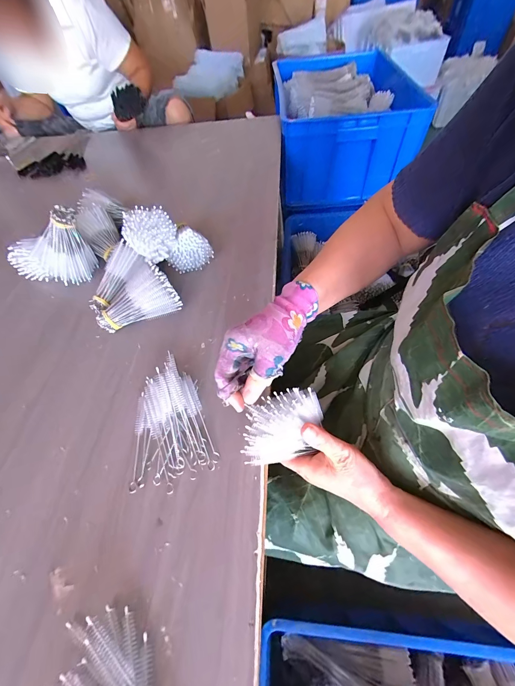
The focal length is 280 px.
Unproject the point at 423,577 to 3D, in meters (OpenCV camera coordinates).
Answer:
(0.195, 0.276, 0.329)

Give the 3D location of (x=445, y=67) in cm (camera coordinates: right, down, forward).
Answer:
(117.7, -173.1, 175.4)

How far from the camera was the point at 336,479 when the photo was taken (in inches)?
11.61

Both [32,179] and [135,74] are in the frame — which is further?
[135,74]

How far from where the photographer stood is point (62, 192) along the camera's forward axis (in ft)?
2.63

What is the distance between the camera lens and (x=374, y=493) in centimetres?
28.4

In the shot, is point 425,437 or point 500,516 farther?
point 425,437

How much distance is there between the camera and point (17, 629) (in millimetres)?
248

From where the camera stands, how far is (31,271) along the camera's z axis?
520 millimetres

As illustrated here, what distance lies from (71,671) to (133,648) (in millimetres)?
46

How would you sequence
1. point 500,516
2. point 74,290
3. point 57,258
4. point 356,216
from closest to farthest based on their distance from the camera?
1. point 500,516
2. point 356,216
3. point 57,258
4. point 74,290

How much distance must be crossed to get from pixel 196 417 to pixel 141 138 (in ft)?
3.36

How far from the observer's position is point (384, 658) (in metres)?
0.55

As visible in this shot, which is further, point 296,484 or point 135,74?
point 135,74

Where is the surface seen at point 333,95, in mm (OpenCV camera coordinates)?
(233, -756, 856)

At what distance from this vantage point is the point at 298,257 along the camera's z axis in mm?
852

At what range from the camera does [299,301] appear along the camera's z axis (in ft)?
1.00

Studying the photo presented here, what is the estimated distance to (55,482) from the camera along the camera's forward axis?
0.32 meters

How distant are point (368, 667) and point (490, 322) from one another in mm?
733

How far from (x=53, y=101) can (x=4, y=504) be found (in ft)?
4.67

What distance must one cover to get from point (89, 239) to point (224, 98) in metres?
1.77

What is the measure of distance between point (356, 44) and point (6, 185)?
86.07 inches

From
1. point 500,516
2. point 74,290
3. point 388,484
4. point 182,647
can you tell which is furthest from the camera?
point 74,290
